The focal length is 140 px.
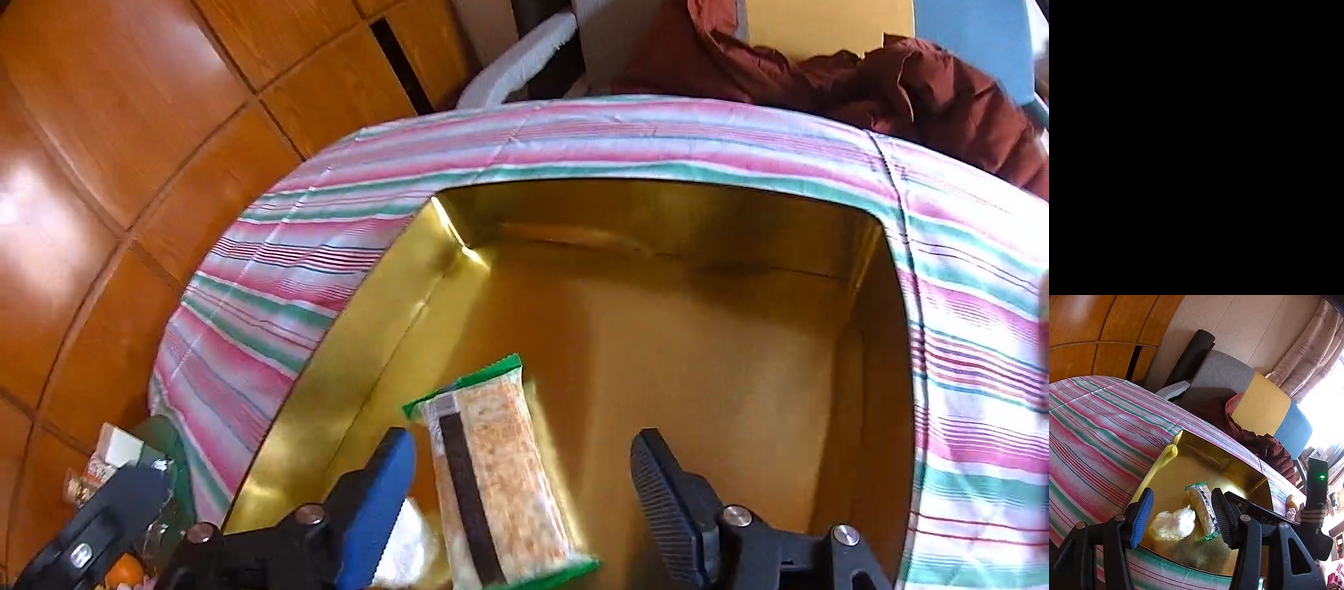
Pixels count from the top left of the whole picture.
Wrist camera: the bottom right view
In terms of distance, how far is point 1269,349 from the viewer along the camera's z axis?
93.2cm

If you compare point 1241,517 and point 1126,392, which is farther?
point 1126,392

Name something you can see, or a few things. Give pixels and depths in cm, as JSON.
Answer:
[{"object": "white plastic bag", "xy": [1172, 525], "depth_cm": 17.1}, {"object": "striped cloth", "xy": [1083, 422], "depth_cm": 26.5}]

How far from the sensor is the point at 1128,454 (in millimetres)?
271

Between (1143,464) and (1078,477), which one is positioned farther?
(1143,464)

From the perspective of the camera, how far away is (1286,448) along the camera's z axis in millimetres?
1026

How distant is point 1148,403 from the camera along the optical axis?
472mm

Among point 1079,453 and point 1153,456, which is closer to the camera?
point 1079,453

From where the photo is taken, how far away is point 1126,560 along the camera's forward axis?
40mm

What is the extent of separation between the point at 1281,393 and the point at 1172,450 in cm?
103.9

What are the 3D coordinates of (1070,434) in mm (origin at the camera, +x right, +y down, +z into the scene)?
(-284, -25, 220)

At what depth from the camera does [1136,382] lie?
1090 millimetres

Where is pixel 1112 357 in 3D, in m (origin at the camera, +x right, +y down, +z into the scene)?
(-0.515, -0.569, 0.653)

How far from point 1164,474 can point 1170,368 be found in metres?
1.230

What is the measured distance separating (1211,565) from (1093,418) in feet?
1.398

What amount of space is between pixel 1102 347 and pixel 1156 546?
3.019 feet

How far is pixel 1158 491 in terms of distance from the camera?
0.240 metres

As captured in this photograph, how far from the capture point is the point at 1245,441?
77.8 centimetres
